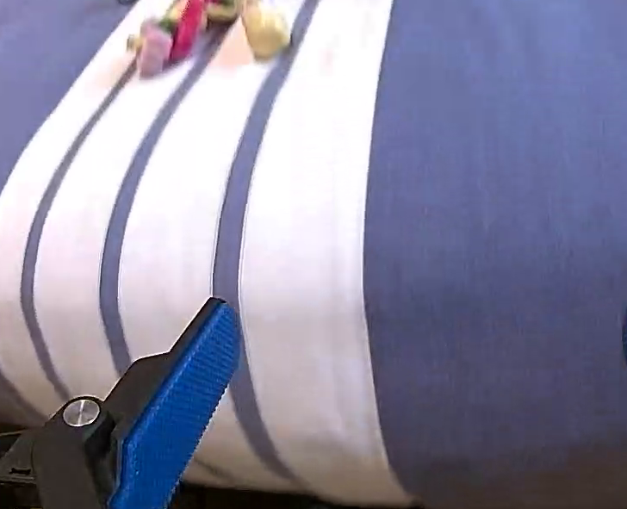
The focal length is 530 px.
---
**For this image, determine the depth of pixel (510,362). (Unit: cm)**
14.6 centimetres

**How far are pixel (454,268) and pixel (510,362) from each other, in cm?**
3.3 centimetres

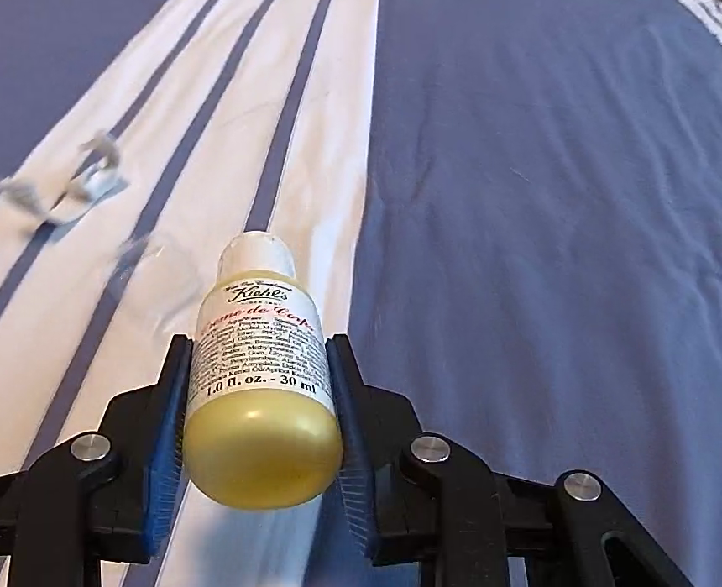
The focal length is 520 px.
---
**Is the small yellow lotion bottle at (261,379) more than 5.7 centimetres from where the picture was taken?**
yes

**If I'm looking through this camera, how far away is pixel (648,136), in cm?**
30.3 centimetres

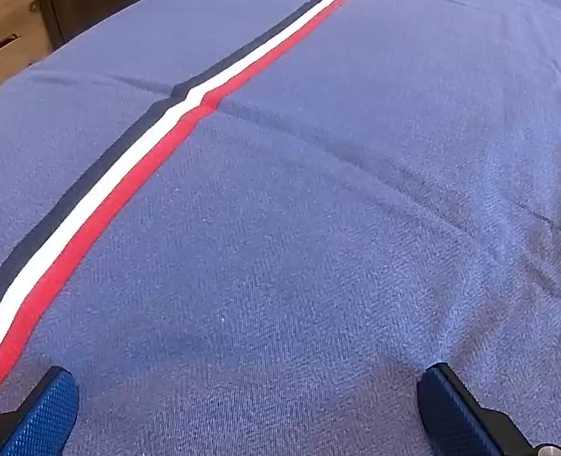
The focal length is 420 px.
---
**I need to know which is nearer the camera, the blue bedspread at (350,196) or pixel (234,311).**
pixel (234,311)

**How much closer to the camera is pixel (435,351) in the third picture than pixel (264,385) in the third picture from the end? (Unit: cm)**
7.3 centimetres

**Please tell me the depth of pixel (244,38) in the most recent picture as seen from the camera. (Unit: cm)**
23.2 centimetres

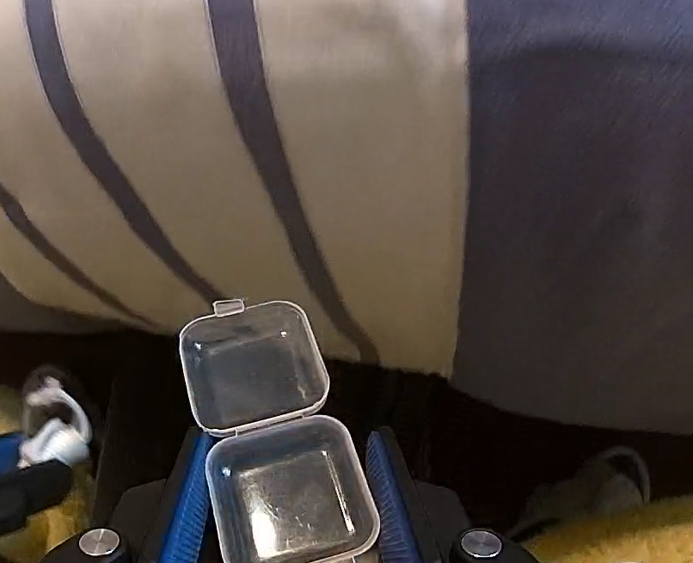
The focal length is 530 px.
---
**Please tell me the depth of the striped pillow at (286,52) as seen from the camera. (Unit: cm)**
10.2 centimetres

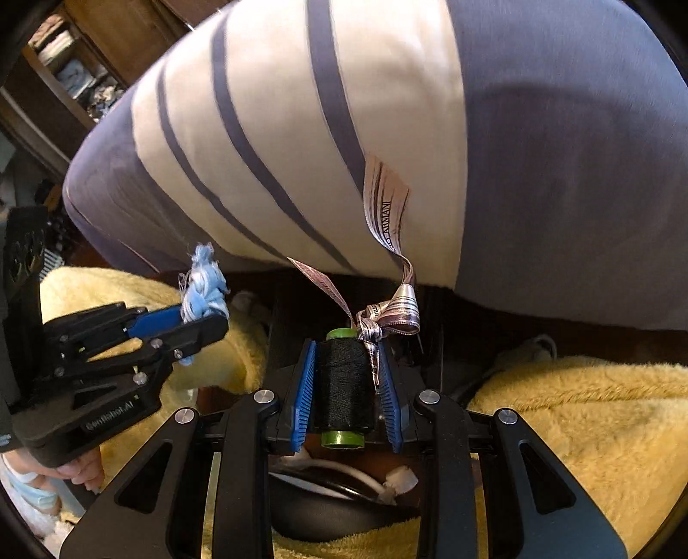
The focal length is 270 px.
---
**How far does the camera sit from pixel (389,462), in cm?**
38.8 centimetres

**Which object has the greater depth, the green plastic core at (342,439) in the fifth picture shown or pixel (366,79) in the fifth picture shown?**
the green plastic core at (342,439) in the fifth picture shown

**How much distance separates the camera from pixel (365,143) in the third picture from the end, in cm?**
16.7 centimetres

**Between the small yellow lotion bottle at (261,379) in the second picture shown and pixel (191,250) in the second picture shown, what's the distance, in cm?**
14.3 centimetres

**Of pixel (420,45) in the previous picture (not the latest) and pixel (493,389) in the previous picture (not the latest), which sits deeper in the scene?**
pixel (493,389) in the previous picture (not the latest)

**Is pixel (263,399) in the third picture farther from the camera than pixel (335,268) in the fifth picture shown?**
no

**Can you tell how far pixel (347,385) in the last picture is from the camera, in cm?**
10.5 centimetres

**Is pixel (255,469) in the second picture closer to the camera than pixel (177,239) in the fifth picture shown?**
yes

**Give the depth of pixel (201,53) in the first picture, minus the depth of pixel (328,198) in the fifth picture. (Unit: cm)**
13.0 centimetres

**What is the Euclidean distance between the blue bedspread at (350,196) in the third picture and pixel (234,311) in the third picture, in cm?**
6.0 centimetres

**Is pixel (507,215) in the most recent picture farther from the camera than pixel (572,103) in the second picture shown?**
no

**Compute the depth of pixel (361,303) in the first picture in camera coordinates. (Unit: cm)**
16.3 centimetres

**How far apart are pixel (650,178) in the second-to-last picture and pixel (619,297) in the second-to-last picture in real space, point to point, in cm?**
5.0 centimetres

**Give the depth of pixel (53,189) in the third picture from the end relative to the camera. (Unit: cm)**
14.4 centimetres

